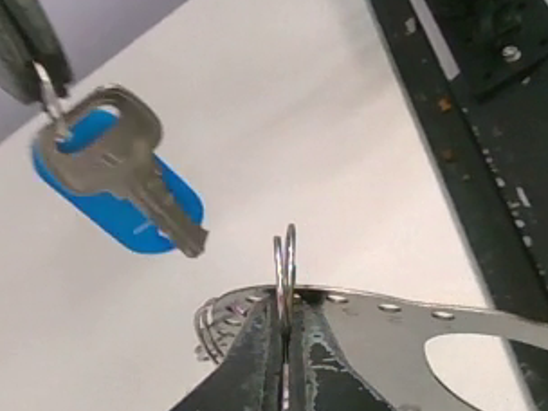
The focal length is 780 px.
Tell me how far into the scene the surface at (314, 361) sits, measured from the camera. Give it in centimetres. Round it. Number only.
11
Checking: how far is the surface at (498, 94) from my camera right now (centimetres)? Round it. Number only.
50
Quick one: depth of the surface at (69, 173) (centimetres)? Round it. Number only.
16
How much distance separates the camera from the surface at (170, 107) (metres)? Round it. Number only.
0.74
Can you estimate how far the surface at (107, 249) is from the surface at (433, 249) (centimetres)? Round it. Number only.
32
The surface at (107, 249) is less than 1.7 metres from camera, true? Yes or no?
yes
